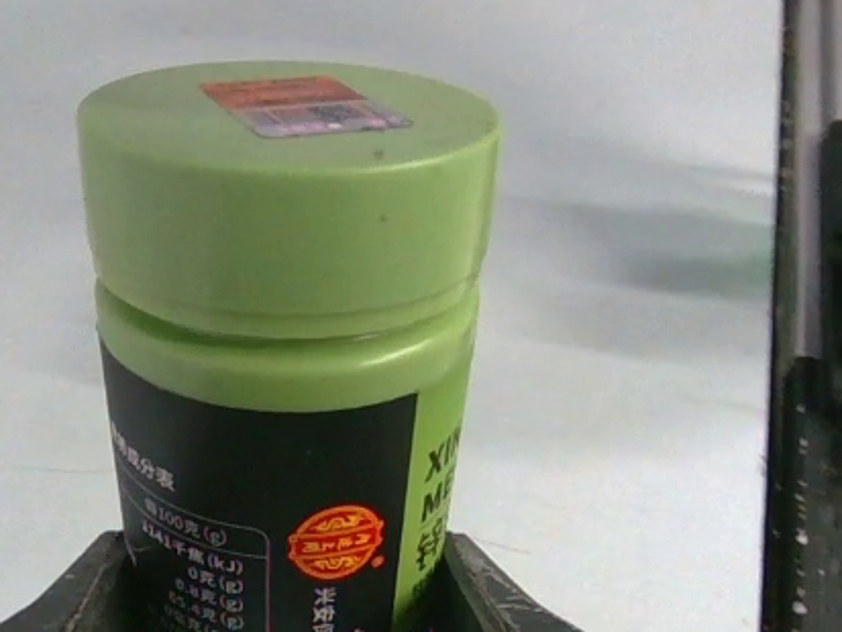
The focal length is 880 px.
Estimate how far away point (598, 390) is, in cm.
42.3
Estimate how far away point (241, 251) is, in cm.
8.9
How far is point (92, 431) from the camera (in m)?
0.431
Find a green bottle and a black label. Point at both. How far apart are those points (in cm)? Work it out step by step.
Green bottle: at (284, 176), depth: about 8.5 cm
Black label: at (259, 492), depth: about 10.6 cm
Difference in the image plane: about 3.2 cm
Depth difference = 10.6 - 8.5 = 2.1 cm
Straight-line distance = sqrt(difference in the image plane^2 + depth difference^2) = sqrt(3.2^2 + 2.1^2) = 3.8 cm
